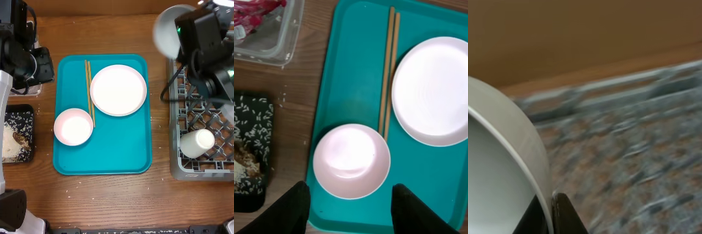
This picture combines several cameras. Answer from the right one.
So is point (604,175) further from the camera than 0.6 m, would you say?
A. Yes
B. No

B. No

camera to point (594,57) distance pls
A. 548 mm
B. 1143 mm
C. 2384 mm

A. 548 mm

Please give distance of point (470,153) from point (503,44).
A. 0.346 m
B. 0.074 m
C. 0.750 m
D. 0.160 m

A. 0.346 m

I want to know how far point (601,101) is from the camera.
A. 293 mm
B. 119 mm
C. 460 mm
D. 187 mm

C. 460 mm

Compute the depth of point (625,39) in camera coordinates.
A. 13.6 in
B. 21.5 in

B. 21.5 in

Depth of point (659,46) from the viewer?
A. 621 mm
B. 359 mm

A. 621 mm

